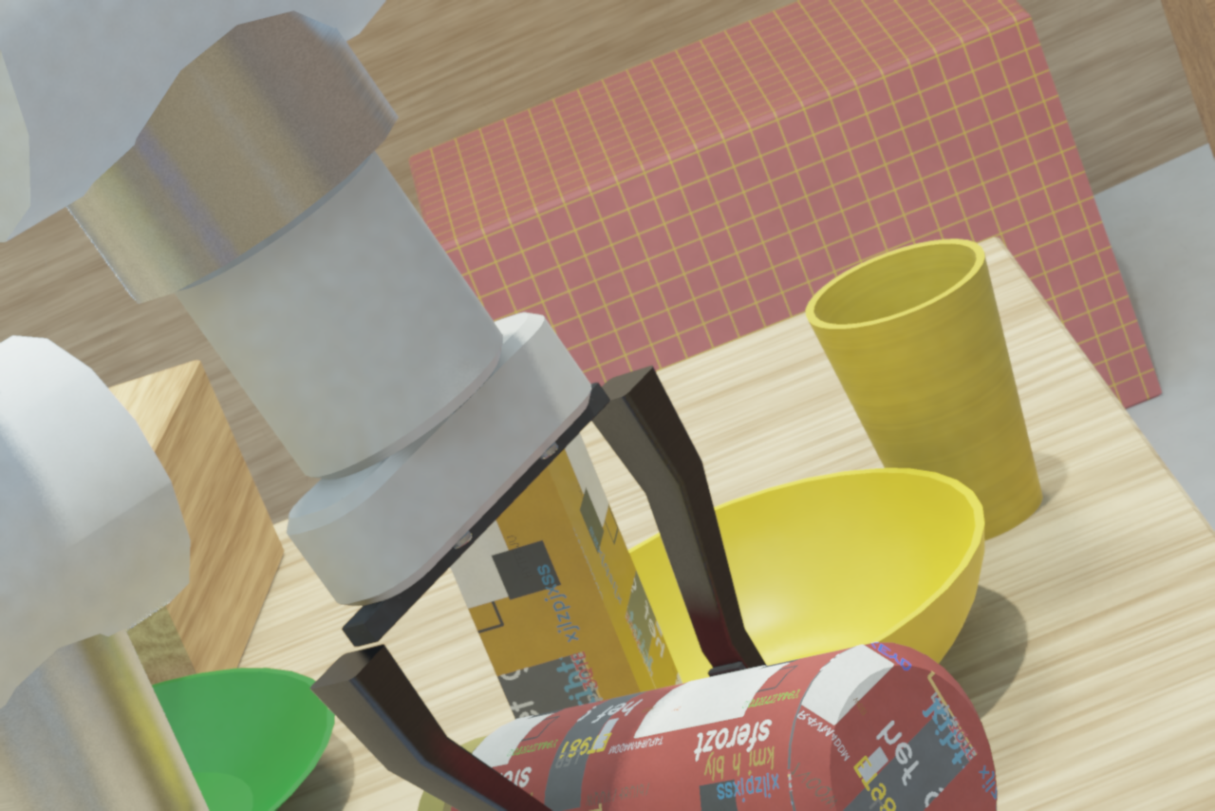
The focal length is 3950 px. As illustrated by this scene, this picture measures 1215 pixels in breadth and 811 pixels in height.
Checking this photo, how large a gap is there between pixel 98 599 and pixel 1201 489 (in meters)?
2.53

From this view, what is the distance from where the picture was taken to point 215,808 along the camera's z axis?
1.43 m

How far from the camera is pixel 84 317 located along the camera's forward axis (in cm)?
413.8

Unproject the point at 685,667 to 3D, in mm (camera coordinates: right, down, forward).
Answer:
(27, 91, 1370)

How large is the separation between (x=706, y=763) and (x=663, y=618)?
0.51m

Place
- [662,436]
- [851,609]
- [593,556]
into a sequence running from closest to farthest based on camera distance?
[662,436] < [593,556] < [851,609]

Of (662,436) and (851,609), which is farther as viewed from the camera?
(851,609)

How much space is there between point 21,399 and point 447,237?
2.55m

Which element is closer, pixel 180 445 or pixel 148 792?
pixel 148 792

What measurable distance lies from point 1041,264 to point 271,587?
7.274ft

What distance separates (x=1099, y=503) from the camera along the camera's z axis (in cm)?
139.3

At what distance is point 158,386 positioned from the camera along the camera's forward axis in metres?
1.60

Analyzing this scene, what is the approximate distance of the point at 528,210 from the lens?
3682mm

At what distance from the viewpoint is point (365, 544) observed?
86.3 centimetres

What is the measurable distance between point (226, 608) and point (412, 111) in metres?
2.64

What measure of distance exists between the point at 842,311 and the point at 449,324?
558mm

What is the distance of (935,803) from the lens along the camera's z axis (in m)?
0.87

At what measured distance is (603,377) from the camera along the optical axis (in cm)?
373.9

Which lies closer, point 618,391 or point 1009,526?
point 618,391

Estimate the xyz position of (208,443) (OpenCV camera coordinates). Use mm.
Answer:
(-161, 15, 1592)

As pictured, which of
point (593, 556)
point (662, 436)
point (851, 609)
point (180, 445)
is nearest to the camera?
point (662, 436)

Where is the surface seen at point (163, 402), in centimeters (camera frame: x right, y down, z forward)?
(-17.7, -0.1, 157.7)

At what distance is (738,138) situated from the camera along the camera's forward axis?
12.069ft
